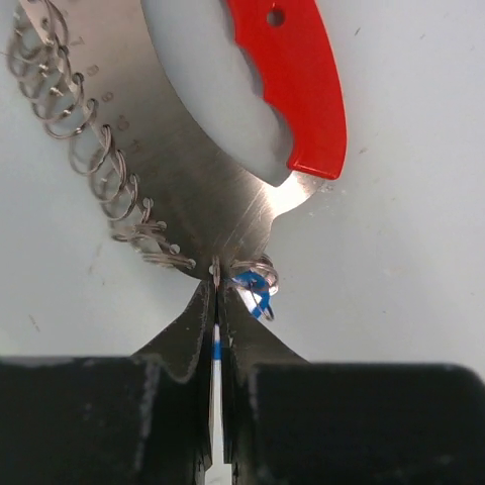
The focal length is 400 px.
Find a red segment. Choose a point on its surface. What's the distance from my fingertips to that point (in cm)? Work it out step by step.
Where the fingertips would meet: at (217, 289), depth ≈ 14.9 cm
Red segment: at (284, 37), depth ≈ 14.3 cm
Ahead = object depth − fingertip depth = 14.3 − 14.9 = -0.6 cm
Right of the fingertips ≈ 2.4 cm
Down from the fingertips ≈ -9.2 cm
Distance = √(ahead² + right² + down²) = √((-0.6)² + 2.4² + (-9.2)²) = 9.5 cm
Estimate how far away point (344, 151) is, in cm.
15.6
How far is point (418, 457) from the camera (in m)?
0.029
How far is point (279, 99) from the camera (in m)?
0.151
